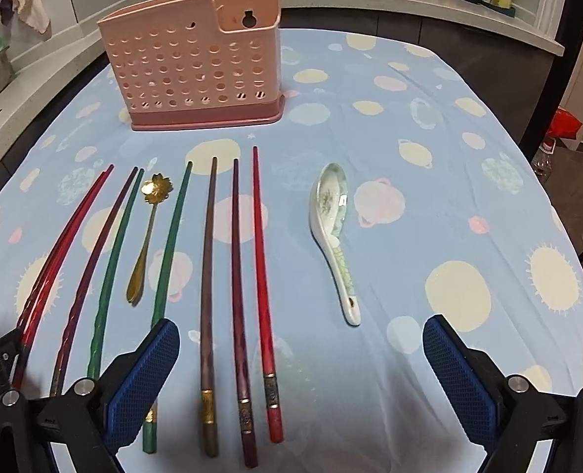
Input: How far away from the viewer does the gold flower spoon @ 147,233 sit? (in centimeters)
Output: 22.7 centimeters.
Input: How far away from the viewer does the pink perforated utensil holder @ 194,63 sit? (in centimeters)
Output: 25.1 centimeters.
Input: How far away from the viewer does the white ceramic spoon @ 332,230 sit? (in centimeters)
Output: 21.8 centimeters.
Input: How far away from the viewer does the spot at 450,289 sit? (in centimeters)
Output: 18.7 centimeters.
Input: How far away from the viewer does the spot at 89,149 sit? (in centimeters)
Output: 30.2 centimeters.
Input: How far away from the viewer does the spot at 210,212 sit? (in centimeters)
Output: 23.4 centimeters.
